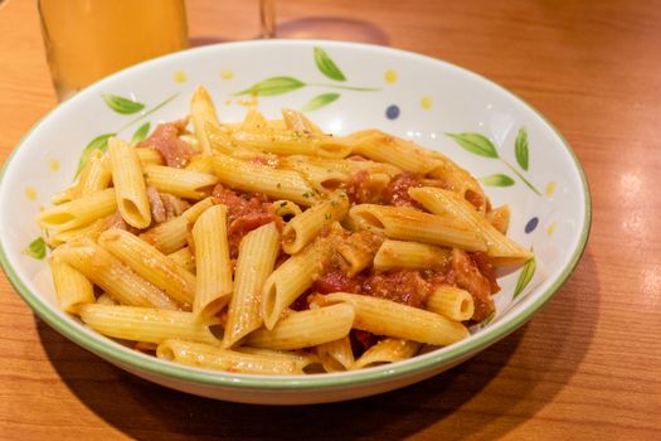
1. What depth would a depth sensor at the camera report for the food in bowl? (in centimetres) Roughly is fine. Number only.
40
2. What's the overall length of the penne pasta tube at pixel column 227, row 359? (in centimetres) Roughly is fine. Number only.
5
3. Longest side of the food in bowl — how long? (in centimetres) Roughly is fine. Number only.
18
